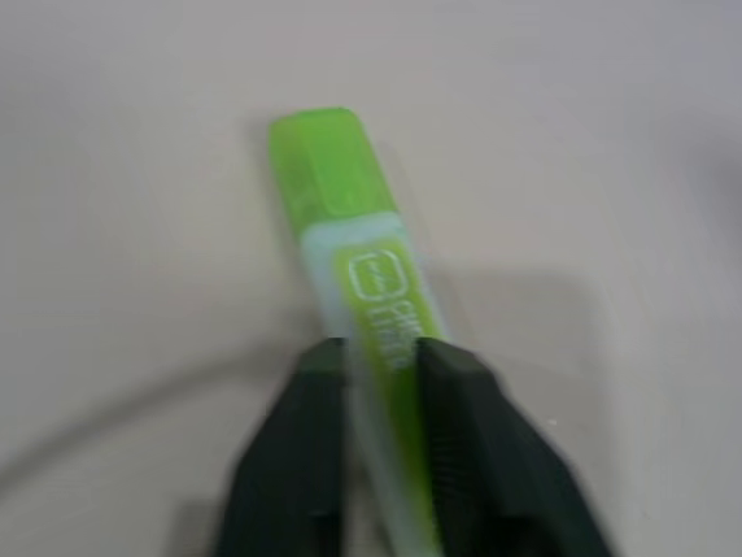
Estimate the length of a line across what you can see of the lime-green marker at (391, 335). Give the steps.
True size ≈ 2.0 cm
Endpoints: (349, 349), (440, 321)
Size in pixels = sqrt((440 - 349)^2 + (349 - 321)^2) = 95 px
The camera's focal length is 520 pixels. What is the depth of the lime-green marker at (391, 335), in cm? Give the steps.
Depth = focal length * true size / size in pixels = 520 * 2.0 / 95 = 10.9 cm
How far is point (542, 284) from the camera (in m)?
0.13
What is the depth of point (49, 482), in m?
0.10
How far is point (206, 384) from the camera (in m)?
0.11
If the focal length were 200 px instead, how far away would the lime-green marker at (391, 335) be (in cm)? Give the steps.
Depth = focal length * true size / size in pixels = 200 * 2.0 / 95 = 4.2 cm
